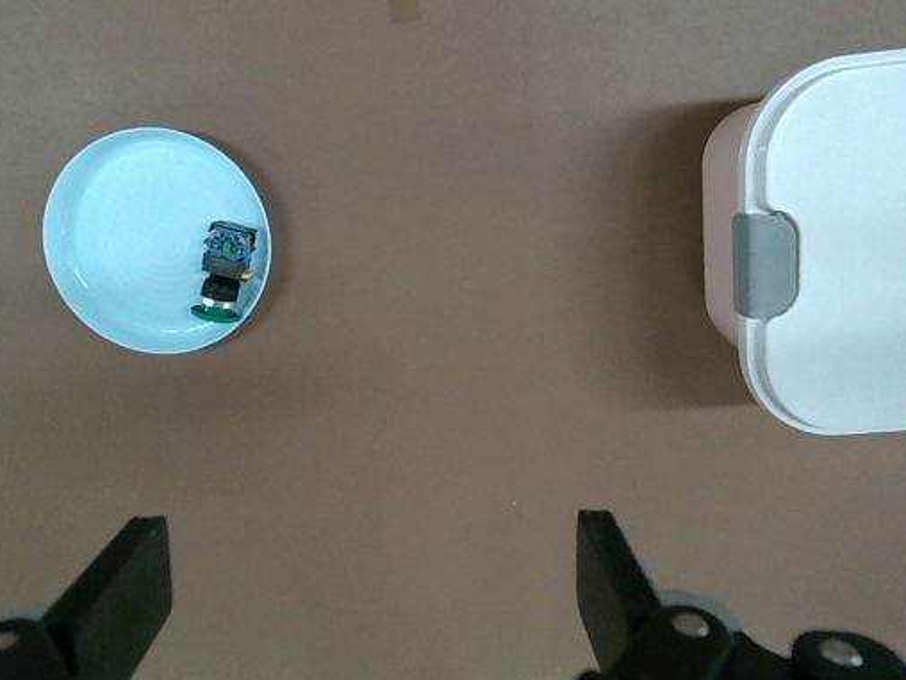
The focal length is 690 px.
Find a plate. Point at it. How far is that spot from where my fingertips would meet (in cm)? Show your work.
Where the fingertips would meet: pixel (378, 526), depth ≈ 16.4 cm
Plate: pixel (136, 202), depth ≈ 56.9 cm
Ahead = object depth - fingertip depth = 56.9 - 16.4 = 40.5 cm
Right of the fingertips ≈ -22.5 cm
Down from the fingertips ≈ -11.3 cm
Total distance = √(ahead² + right² + down²) = √(40.5² + (-22.5)² + (-11.3)²) = 47.7 cm
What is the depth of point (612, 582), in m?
0.120
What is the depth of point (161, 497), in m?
0.616
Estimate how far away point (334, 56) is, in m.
0.547
